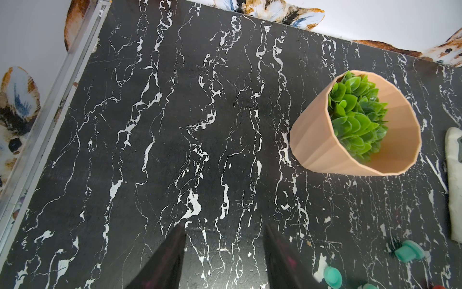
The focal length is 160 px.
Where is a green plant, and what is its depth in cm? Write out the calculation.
Location: (356, 111)
Edges: (338, 82), (379, 149)
Span in the image = sqrt((379 - 338)**2 + (149 - 82)**2) = 79 px
Real span ~ 10.6 cm
Depth = focal length * real span / span in the image = 160 * 10.6 / 79 = 21.5 cm
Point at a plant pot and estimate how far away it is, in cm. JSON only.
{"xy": [320, 153], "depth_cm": 22.1}
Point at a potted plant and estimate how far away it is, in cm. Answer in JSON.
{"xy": [352, 145], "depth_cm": 20.4}
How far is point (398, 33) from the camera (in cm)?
41.0
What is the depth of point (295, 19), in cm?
40.6
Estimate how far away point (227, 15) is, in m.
0.372
